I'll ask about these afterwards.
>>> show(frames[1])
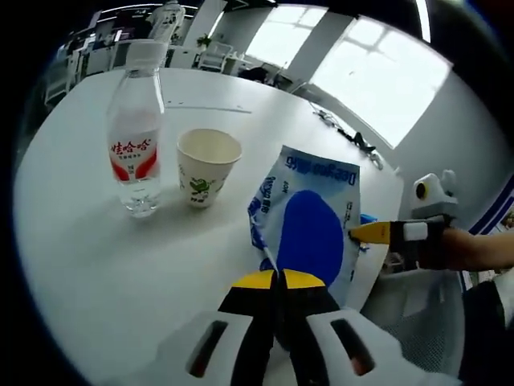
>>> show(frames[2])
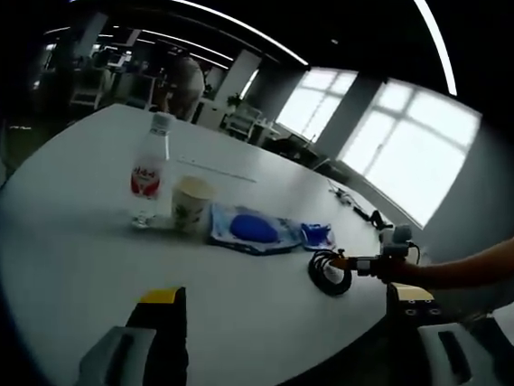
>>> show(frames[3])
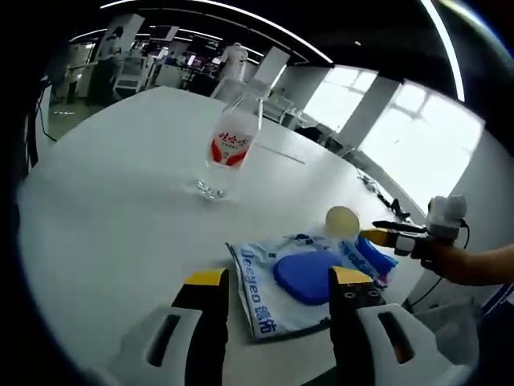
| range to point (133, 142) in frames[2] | 50.1 centimetres |
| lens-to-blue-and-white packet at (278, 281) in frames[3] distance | 17.1 centimetres |
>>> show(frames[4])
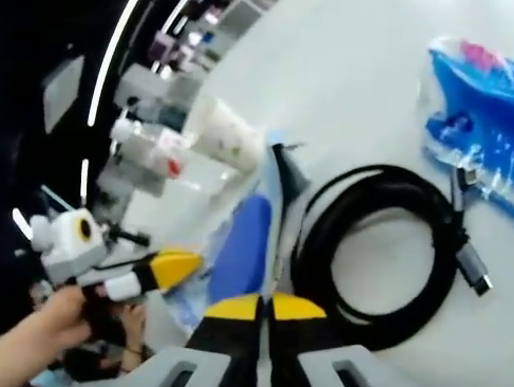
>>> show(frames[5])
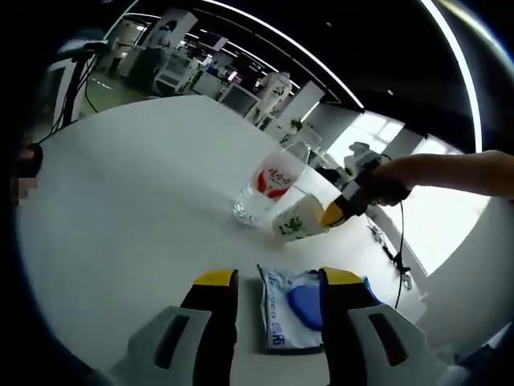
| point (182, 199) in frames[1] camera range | 19.6 centimetres |
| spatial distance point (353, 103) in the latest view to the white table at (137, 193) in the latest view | 557.7 centimetres |
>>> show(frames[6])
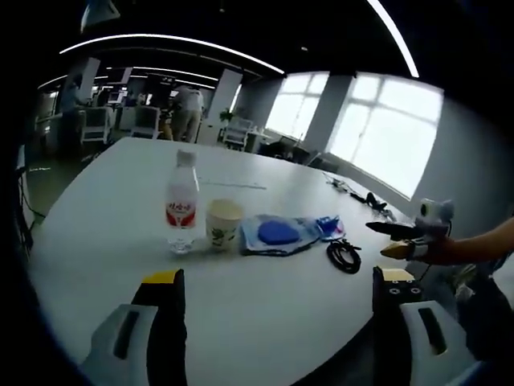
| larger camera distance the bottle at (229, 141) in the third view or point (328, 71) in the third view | Point (328, 71) in the third view |
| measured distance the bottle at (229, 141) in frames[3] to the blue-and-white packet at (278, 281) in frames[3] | 16.9 centimetres |
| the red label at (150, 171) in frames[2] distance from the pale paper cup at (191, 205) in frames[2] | 8.1 centimetres |
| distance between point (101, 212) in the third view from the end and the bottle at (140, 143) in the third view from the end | 556.0 centimetres |
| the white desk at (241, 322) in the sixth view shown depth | 18.7 centimetres |
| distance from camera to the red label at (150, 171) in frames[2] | 22.9 centimetres |
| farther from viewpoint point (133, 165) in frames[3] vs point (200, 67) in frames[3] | Point (200, 67) in frames[3] |
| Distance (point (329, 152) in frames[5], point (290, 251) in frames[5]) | 443.5 centimetres |
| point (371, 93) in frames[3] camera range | 242.2 centimetres |
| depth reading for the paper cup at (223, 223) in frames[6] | 27.0 centimetres |
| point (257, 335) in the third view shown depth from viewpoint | 11.2 centimetres |
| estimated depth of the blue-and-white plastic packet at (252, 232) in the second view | 38.0 centimetres |
